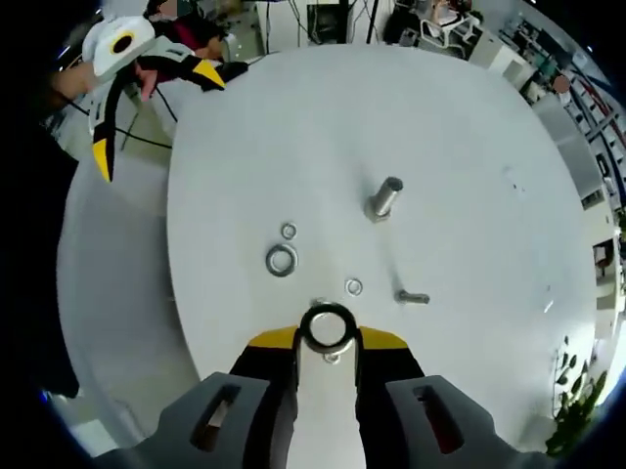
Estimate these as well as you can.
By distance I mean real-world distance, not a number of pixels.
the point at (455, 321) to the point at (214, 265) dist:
31 cm
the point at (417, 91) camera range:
30 cm
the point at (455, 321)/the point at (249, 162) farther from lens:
The point at (249, 162)
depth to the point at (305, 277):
22 cm
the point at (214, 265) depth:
23 cm
